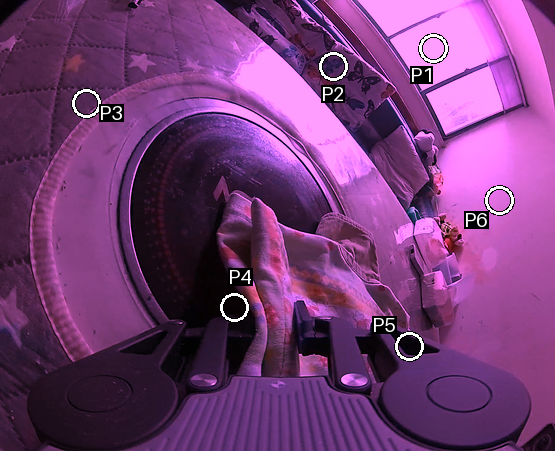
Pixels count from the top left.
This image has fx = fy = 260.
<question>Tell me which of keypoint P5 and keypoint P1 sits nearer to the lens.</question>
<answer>Keypoint P5.</answer>
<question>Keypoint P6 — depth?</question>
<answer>About 5.5 ft.</answer>
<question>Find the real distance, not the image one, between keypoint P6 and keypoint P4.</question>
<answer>About 8.3 ft.</answer>
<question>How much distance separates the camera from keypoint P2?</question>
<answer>About 4.5 ft.</answer>
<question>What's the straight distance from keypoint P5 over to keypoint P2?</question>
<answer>About 5.9 ft.</answer>
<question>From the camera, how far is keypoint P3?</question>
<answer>About 0.4 ft.</answer>
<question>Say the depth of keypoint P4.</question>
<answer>About 0.5 ft.</answer>
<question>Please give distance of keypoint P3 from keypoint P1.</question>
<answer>About 9.8 ft.</answer>
